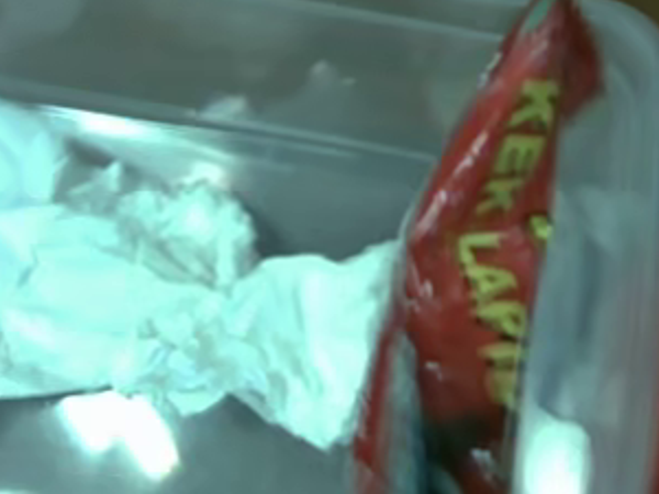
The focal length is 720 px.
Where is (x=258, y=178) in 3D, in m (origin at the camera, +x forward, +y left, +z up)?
(0.272, 0.025, 0.025)

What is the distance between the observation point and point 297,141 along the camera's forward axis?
0.891 feet

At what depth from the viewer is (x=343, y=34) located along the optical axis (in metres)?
0.217

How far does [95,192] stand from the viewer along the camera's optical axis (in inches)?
9.48

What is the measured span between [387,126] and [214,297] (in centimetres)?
8.5

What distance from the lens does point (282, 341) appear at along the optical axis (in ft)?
0.766

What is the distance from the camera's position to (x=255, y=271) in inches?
9.33

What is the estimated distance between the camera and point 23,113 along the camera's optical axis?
9.91 inches

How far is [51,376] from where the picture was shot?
24.1 cm

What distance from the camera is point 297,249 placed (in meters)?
0.264

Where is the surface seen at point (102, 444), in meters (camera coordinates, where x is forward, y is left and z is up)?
(0.256, 0.079, -0.070)

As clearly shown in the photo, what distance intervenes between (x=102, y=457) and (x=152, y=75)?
0.135 m

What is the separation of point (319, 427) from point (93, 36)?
146mm

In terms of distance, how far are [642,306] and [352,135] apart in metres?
0.119

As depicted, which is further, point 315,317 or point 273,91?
point 273,91

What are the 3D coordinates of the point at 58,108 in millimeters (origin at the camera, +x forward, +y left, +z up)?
(287, 101, 52)

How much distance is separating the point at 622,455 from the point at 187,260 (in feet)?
0.521

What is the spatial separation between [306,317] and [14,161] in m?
0.107

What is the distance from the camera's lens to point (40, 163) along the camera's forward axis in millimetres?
240

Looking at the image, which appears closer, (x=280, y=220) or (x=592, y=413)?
(x=592, y=413)
